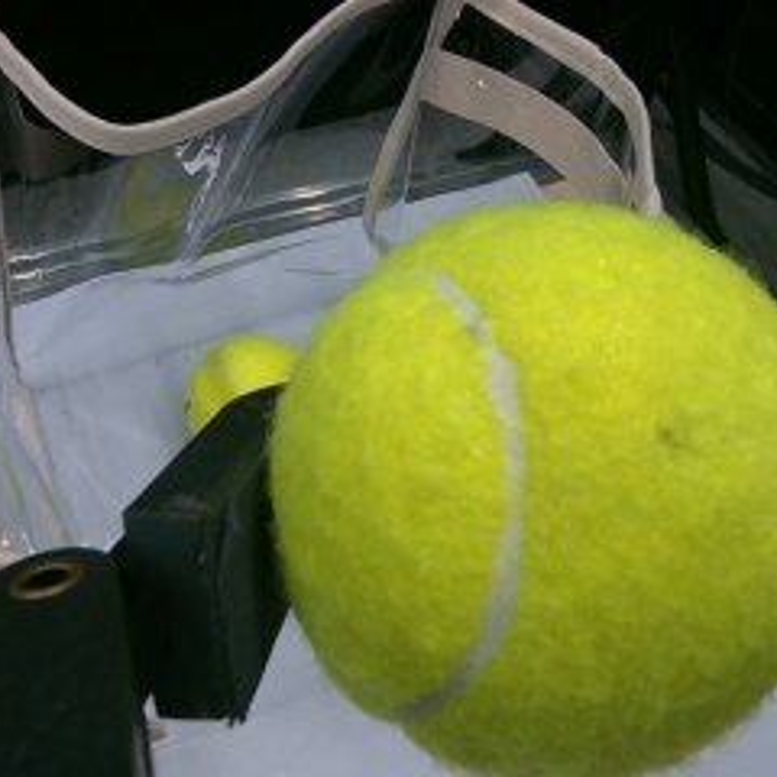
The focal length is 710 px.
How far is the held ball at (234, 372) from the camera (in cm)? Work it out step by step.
Real size ≈ 5.3 cm
Edge pixels: (186, 401), (284, 344)
Apparent size = √((284 − 186)² + (401 − 344)²) = 113 px
Distance from the camera = focal length × real size / apparent size = 710 × 5.3 / 113 = 33.3 cm
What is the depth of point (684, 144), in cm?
144.2
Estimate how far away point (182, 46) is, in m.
0.958
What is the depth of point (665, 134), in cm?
166.5
